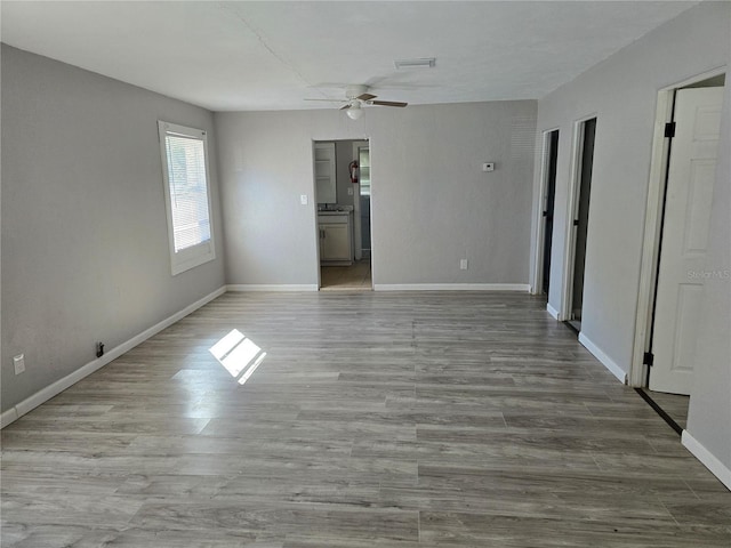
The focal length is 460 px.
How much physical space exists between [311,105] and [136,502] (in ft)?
15.7

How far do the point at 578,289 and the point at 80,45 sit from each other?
4.91m

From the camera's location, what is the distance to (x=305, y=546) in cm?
196

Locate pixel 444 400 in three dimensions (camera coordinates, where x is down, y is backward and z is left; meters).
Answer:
(0.88, -3.23, -0.55)

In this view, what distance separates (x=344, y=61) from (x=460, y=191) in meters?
2.91

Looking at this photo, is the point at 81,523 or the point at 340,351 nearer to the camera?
the point at 81,523

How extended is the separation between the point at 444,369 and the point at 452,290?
272cm

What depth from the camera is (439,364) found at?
3840 millimetres

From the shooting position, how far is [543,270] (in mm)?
6066

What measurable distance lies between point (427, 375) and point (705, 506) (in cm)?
188

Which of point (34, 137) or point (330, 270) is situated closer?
point (34, 137)

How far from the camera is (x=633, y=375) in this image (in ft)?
11.0

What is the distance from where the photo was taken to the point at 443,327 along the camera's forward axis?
4809 mm

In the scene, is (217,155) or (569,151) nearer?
(569,151)

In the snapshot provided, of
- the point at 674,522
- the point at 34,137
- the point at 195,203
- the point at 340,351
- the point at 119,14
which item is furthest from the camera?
the point at 195,203

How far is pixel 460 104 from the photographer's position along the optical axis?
19.3 ft

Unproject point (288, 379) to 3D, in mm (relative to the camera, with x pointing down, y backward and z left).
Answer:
(828, -3625, 604)

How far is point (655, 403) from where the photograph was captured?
3111 mm

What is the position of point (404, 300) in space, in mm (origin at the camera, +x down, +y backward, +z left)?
(343, -5914, -504)

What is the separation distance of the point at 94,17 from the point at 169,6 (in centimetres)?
49

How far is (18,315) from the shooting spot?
307 centimetres

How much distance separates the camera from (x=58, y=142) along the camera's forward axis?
342 cm

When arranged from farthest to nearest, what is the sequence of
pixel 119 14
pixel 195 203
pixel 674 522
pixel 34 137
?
pixel 195 203, pixel 34 137, pixel 119 14, pixel 674 522
